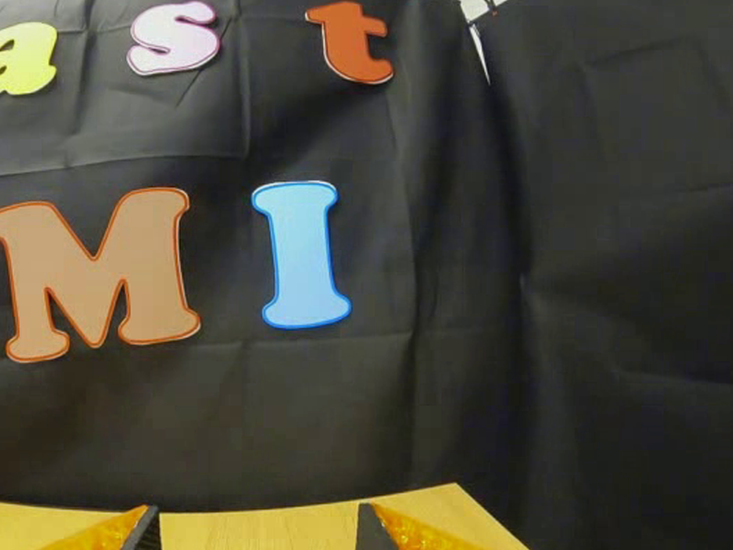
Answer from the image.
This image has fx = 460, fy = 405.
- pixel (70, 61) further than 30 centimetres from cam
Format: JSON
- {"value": true}
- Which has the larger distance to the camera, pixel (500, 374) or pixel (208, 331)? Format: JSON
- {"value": "pixel (500, 374)"}
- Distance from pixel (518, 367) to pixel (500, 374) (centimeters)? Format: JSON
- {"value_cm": 5.0}
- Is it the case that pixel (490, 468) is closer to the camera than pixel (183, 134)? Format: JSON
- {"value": false}
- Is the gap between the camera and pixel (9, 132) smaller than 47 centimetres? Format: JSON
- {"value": false}
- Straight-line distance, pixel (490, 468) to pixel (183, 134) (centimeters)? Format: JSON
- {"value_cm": 97.6}
